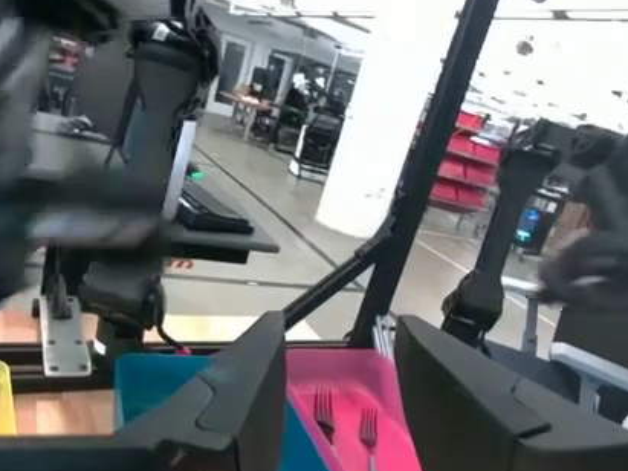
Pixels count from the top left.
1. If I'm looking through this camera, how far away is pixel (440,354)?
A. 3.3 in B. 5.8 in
A.
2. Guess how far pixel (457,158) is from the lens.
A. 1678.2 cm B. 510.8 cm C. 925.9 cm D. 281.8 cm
B.
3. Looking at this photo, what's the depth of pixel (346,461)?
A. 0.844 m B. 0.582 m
B.
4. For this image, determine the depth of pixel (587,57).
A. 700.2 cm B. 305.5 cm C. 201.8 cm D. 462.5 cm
D.
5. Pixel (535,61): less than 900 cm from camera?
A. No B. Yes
B.
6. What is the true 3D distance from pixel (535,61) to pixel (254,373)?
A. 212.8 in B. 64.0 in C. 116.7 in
A.
